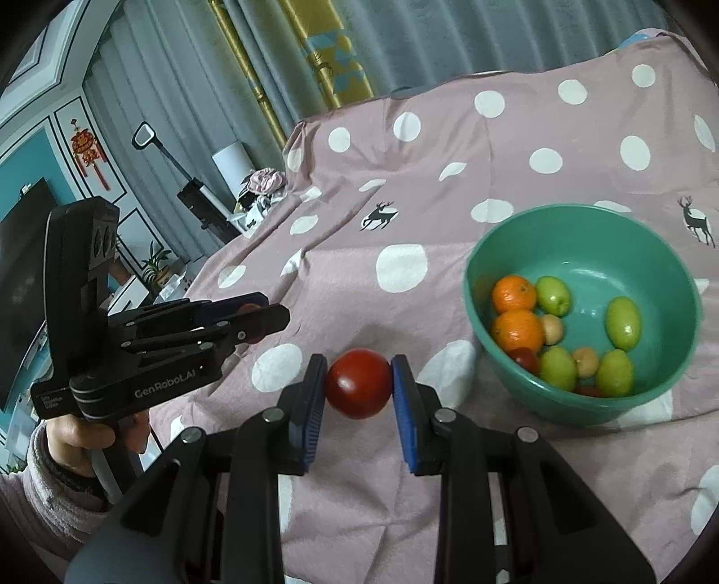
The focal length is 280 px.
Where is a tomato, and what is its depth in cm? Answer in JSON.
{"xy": [358, 384], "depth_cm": 10.6}
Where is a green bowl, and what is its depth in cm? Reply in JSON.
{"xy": [590, 262], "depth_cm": 21.1}
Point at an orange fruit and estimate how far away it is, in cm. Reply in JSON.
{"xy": [512, 293], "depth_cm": 21.4}
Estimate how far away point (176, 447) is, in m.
0.06
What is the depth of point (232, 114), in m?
1.05
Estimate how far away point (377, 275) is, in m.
0.35
